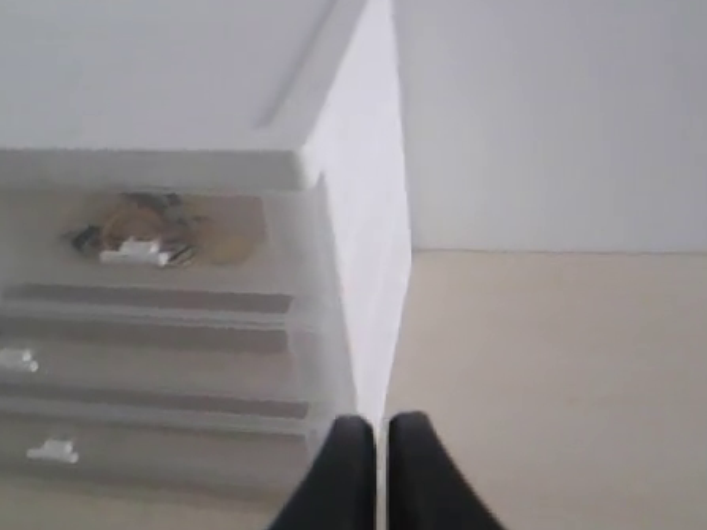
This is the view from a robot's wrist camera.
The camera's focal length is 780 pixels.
Query: Along the gripper's pointing direction, how far is the fingertip plane from the keys @ (179, 253)? Reply in plain English.
Result: Still 25.4 centimetres.
Query: Operator check: the keys @ (179, 253) left or right of TCP? Reply in plain English.
Result: Left, I think.
